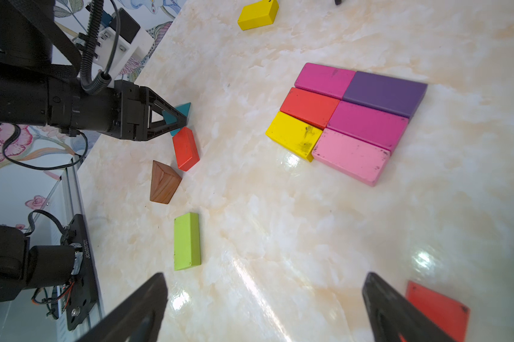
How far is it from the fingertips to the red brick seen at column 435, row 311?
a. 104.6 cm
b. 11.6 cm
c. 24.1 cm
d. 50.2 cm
b.

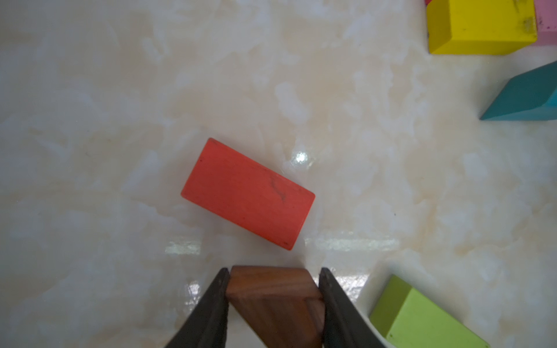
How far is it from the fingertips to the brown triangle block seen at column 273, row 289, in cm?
1.7 cm.

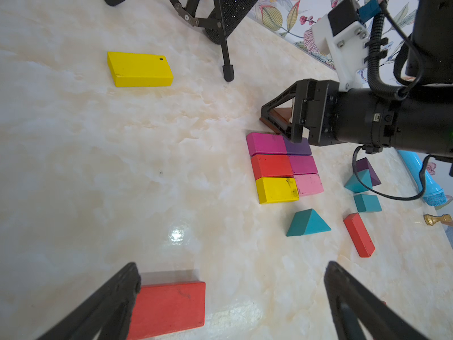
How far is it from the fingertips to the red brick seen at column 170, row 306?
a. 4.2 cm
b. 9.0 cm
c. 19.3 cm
b.

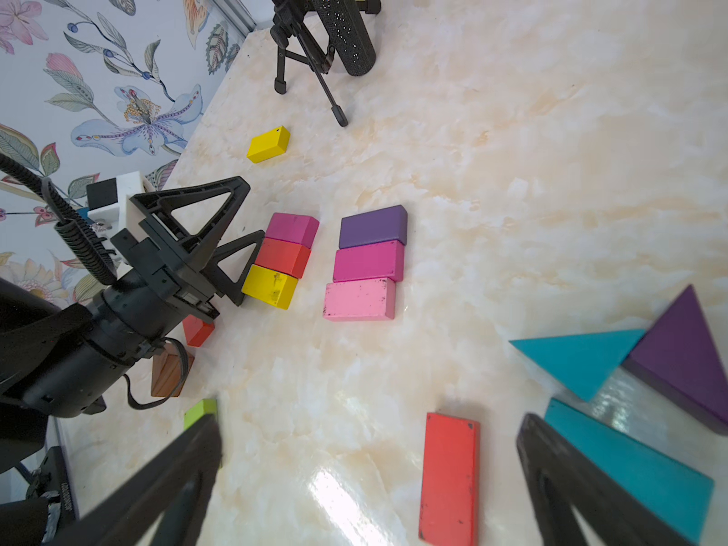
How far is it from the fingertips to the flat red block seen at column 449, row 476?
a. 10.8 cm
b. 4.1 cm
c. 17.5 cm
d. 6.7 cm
a.

